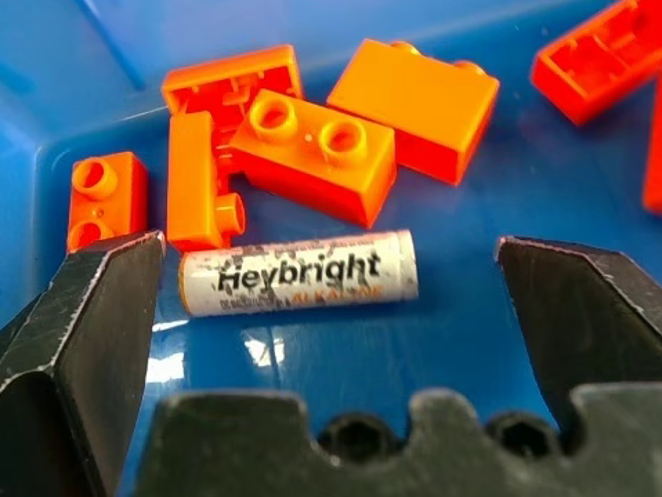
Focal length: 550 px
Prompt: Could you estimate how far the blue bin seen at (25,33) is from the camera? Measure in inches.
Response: Somewhere near 4.8 inches.

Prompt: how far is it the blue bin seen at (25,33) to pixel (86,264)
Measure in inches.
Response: ~3.2 inches

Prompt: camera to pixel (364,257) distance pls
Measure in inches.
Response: It's roughly 4.8 inches from the lens.

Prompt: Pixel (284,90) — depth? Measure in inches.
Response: Roughly 5.4 inches from the viewpoint.

